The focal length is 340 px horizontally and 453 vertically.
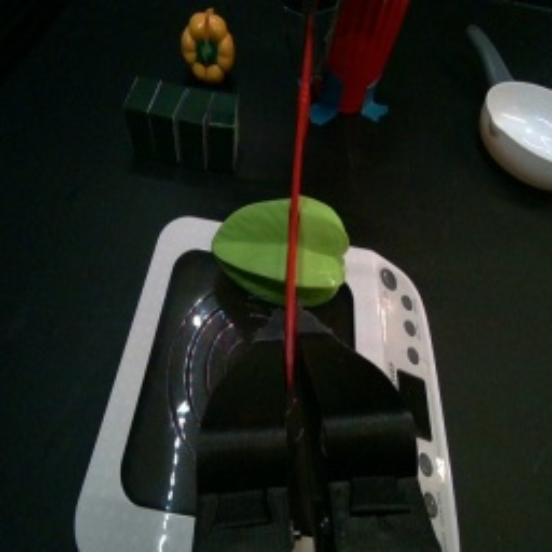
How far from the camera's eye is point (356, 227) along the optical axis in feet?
1.007

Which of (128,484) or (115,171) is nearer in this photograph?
(128,484)

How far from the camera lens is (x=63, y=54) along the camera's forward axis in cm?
40.4

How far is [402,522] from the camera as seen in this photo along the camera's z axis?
66mm

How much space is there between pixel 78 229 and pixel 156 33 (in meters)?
0.267

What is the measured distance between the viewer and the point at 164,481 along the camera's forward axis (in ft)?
0.589

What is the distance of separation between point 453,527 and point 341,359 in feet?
0.459

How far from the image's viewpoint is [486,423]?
0.230 metres

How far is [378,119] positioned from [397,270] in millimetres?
199

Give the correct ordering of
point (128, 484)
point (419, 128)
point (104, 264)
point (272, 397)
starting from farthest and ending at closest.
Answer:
1. point (419, 128)
2. point (104, 264)
3. point (128, 484)
4. point (272, 397)

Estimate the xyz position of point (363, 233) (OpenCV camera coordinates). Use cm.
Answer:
(8.4, -3.0, 30.5)

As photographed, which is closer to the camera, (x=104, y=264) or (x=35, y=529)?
(x=35, y=529)

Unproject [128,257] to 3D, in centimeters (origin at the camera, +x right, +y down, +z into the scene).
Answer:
(-11.7, -1.3, 27.5)

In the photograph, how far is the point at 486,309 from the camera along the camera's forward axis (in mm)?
276

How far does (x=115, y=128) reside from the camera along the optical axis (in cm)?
34.9

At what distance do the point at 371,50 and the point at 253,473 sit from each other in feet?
1.171

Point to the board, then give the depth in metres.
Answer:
(162,346), 0.214 metres

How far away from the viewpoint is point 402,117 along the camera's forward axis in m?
0.395

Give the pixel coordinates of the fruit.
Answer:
(287, 244)
